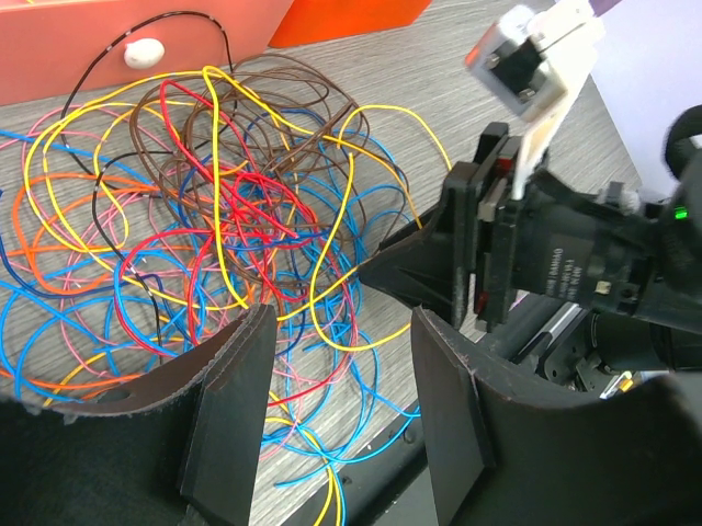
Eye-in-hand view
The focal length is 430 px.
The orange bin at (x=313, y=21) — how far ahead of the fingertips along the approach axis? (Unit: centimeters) ~24.8 cm
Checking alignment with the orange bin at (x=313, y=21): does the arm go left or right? left
